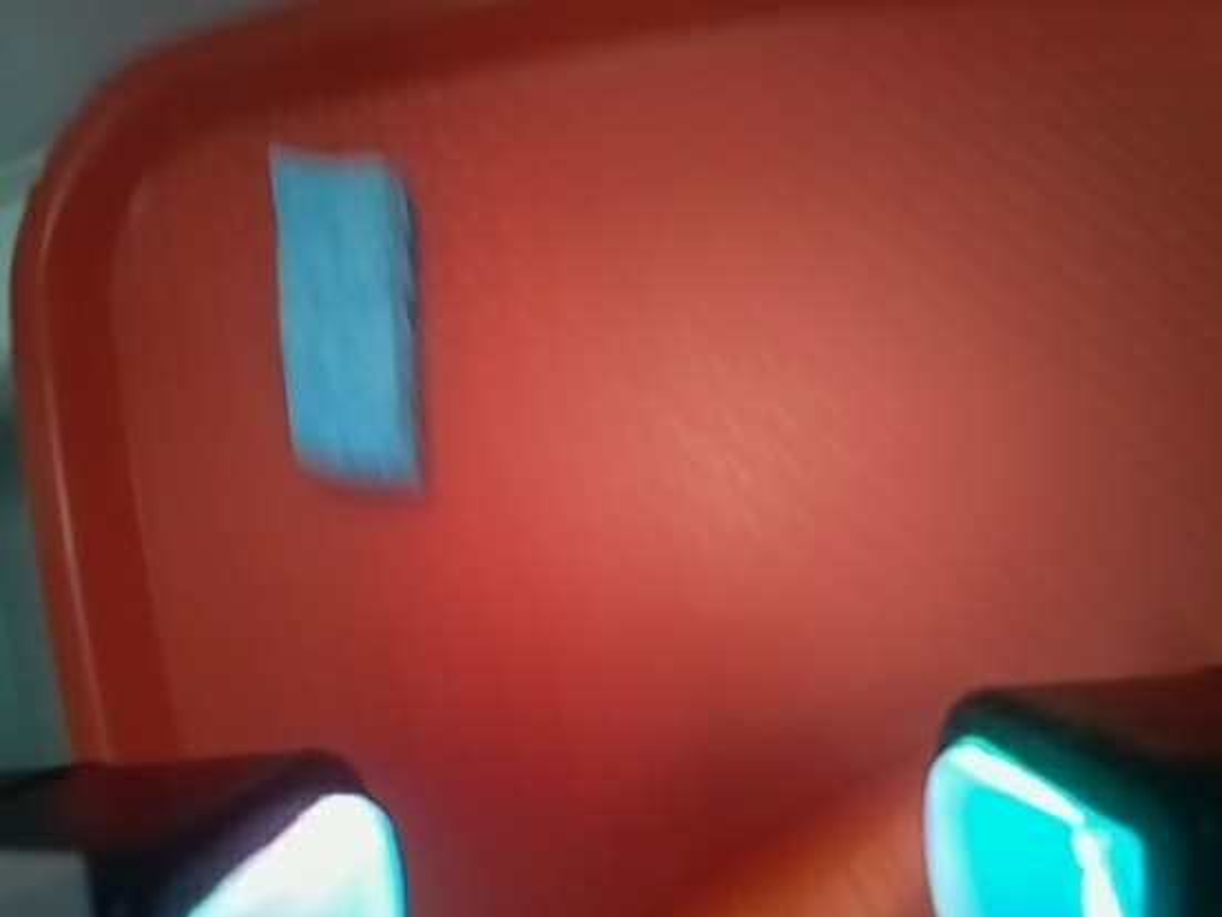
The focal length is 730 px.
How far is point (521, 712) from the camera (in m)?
0.168
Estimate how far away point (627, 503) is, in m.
0.169
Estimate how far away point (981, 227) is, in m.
0.173
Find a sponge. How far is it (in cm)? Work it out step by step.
Pixel: (342, 209)
Edge pixels: (339, 159), (358, 486)
Apparent size = √((358 − 339)² + (486 − 159)²) = 328 px
Real size ≈ 7.8 cm
Depth = focal length × real size / apparent size = 730 × 7.8 / 328 = 17.4 cm
